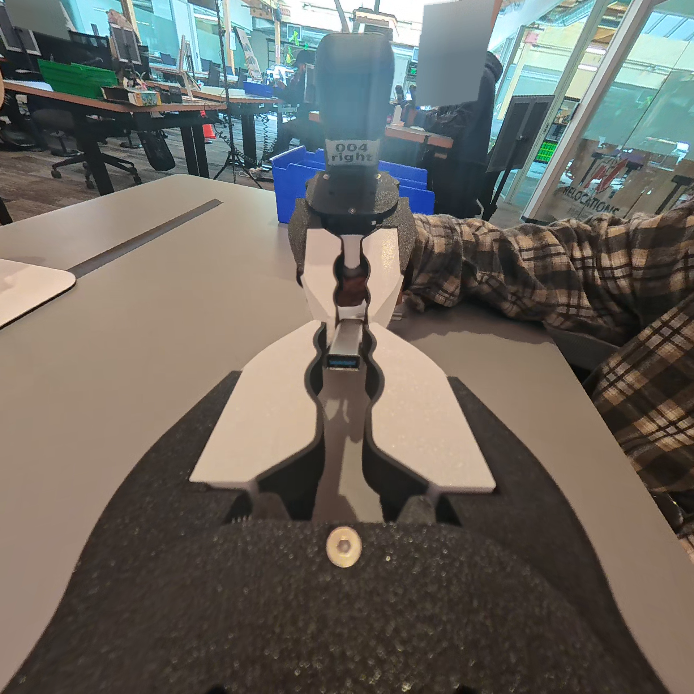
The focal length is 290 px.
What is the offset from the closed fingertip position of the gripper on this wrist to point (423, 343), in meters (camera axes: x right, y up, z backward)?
(0.089, -0.006, -0.191)

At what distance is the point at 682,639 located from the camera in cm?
16.3

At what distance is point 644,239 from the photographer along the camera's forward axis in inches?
12.77

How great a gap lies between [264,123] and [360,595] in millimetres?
5227

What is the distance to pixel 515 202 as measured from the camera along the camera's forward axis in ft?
14.913

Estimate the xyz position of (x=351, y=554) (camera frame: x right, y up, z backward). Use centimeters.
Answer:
(0.1, -3.7, -5.2)

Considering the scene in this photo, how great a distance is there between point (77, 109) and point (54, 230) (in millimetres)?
2174

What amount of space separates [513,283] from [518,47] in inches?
279.12

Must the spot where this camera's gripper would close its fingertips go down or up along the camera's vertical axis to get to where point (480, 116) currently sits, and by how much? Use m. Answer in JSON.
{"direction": "up", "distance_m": 1.197}

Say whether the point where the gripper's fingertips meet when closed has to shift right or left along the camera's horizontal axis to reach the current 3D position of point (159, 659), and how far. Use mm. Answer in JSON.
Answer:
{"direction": "left", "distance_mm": 24}

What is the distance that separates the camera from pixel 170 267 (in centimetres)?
38.1

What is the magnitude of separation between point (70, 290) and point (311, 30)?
6823mm

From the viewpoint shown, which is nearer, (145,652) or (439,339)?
(145,652)

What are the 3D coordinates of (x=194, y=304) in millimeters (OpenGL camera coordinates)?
(-172, 47, -328)

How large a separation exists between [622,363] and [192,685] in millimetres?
439

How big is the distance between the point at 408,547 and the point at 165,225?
0.575 meters

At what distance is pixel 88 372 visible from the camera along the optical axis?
0.241 m

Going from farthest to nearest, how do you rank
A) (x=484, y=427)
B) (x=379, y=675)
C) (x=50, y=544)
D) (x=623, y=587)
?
(x=623, y=587)
(x=50, y=544)
(x=484, y=427)
(x=379, y=675)

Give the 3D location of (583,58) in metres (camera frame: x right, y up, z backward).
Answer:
(2.827, 3.453, -3.479)

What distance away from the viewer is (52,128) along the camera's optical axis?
2330mm

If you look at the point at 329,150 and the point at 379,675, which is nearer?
the point at 379,675

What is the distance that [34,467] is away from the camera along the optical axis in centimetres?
18.2

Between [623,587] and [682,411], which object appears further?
[682,411]

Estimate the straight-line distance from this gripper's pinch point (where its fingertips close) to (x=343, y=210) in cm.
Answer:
11.9

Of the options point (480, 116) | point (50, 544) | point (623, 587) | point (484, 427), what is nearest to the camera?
point (484, 427)

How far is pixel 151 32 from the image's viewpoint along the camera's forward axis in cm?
459.7

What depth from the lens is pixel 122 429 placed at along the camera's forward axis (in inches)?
8.20
